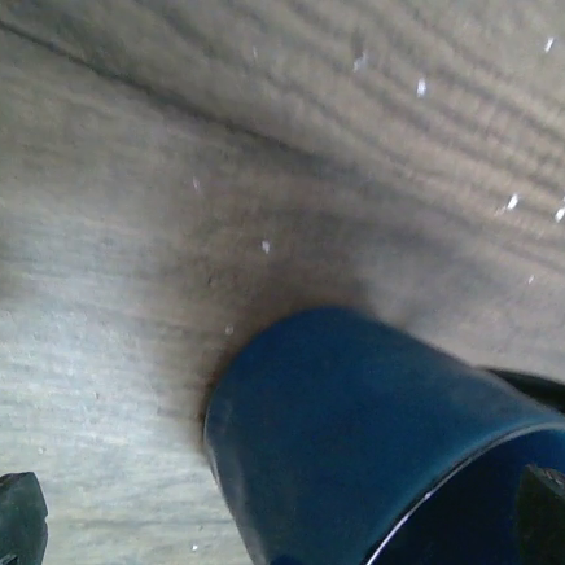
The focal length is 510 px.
The left/right displacement of the mug relative to the tool tip is 0.8 inches right.
Ignoring sideways offset, the mug is ahead of the fingertips along the gripper's axis by 0.7 inches.
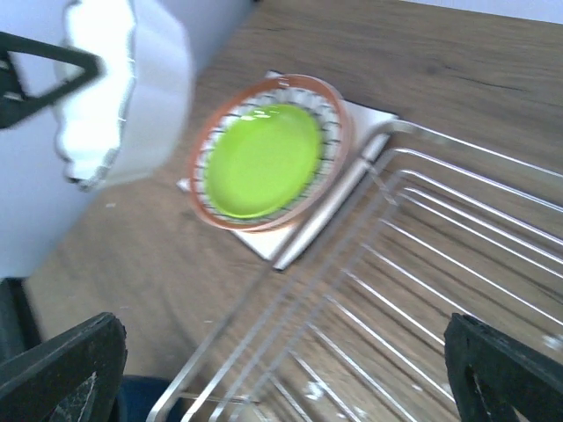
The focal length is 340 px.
The left/right displacement of the green plate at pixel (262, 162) relative to the tool tip is 1.0 inches left.
Ignoring sideways offset, the green plate is ahead of the fingertips along the gripper's axis by 12.8 inches.
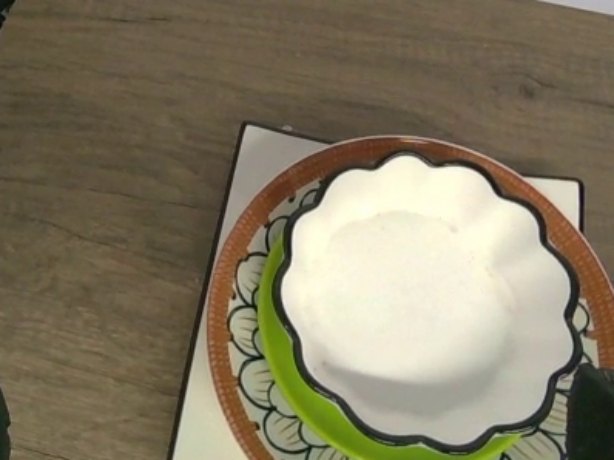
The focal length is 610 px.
The left/right displacement of the bowl at pixel (425, 294) relative to the tool tip is 2.9 inches right.
Ignoring sideways offset, the bowl at pixel (425, 294) is ahead of the fingertips along the gripper's axis by 7.4 inches.
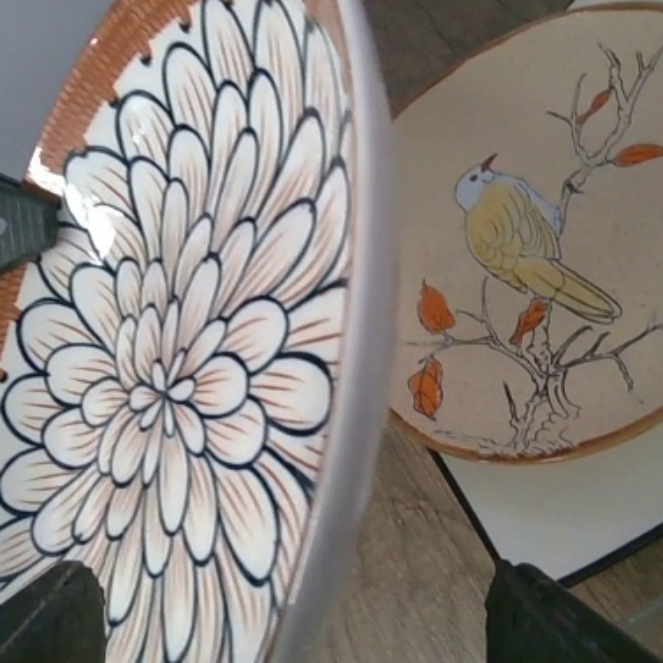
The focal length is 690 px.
The left/right displacement of the beige floral round plate at pixel (173, 408) relative to the tool tip is 1.1 inches left.
Ignoring sideways offset, the beige floral round plate at pixel (173, 408) is ahead of the fingertips along the gripper's axis by 2.8 inches.
